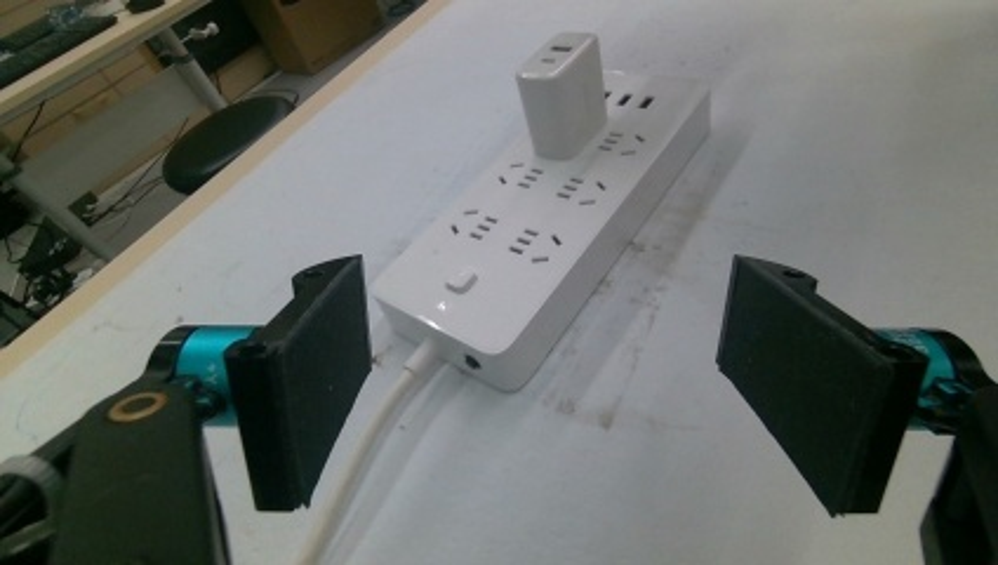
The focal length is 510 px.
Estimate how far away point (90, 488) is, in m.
0.051
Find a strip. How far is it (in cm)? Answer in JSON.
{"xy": [530, 248], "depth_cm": 24.2}
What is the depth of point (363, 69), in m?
0.538
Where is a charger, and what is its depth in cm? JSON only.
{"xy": [563, 95], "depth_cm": 25.7}
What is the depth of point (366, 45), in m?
2.600
